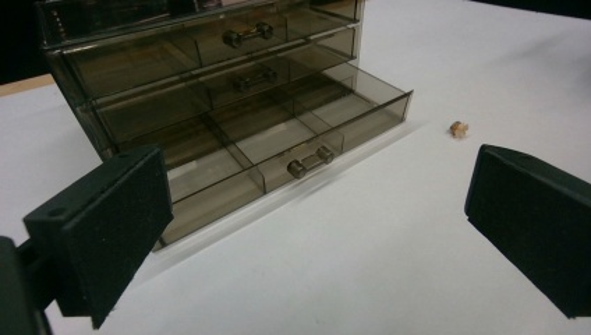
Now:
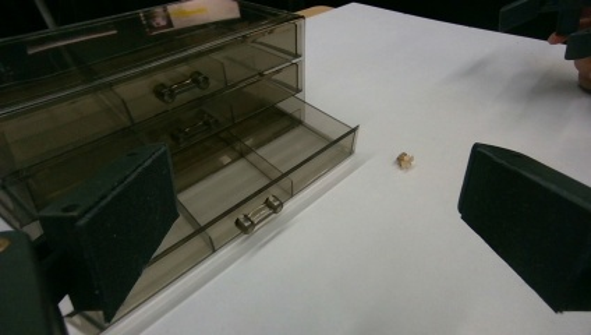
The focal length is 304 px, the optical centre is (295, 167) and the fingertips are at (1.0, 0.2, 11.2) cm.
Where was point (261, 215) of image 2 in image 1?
[313, 163]
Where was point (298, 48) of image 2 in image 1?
[357, 12]
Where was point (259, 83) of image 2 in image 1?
[317, 43]
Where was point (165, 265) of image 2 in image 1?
[219, 199]
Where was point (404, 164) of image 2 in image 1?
[458, 133]
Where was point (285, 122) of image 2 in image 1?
[336, 89]
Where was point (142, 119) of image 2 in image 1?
[210, 62]
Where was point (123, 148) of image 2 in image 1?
[188, 93]
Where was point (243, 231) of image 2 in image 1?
[294, 176]
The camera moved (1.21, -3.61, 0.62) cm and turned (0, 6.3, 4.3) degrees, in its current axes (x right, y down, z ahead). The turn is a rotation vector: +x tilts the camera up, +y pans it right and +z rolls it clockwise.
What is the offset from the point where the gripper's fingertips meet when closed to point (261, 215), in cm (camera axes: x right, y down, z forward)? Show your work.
In image 1: (313, 163)
Lens distortion: small
Corrected for the turn = (313, 163) rotated by (0, -6.3, -4.3) degrees = (279, 163)
Shift in y = 163 - 215 = -52 px
Pixels from centre = 163 - 167 = -4 px
Depth = (focal length · move down - pixels from centre · move ahead) / shift = (304 · (-3.61) - (-4) · 0.62) / (-52) = (-1097.44 - (-2.48)) / (-52) = -1094.96 / (-52) = 21.1 cm
Right of the camera = (x - centre x) · depth / focal length = (261 - 295) · 21.1 / 304 = -2.4 cm
Down from the camera = (y - centre y) · depth / focal length = (215 - 167) · 21.1 / 304 = 3.3 cm
Offset = (right, down, depth) - fingertips = (-2.4, 3.3, 21.1) - (1.0, 0.2, 11.2) = (-3.4, 3.1, 9.9) cm
Between the fingers? no
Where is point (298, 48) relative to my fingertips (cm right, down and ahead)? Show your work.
In image 1: (357, 12)
Lens distortion: small
Corrected for the turn = (357, 12) rotated by (0, -6.3, -4.3) degrees = (311, 11)
Shift in y = 11 - 48 = -37 px
Pixels from centre = 11 - 167 = -156 px
Depth = (focal length · move down - pixels from centre · move ahead) / shift = (304 · (-3.61) - (-156) · 0.62) / (-37) = (-1097.44 - (-96.72)) / (-37) = -1000.72 / (-37) = 27.0 cm
Right of the camera = (x - centre x) · depth / focal length = (298 - 295) · 27.0 / 304 = 0.3 cm
Down from the camera = (y - centre y) · depth / focal length = (48 - 167) · 27.0 / 304 = -10.6 cm
Offset = (right, down, depth) - fingertips = (0.3, -10.6, 27.0) - (1.0, 0.2, 11.2) = (-0.7, -10.8, 15.8) cm
Between the fingers? no
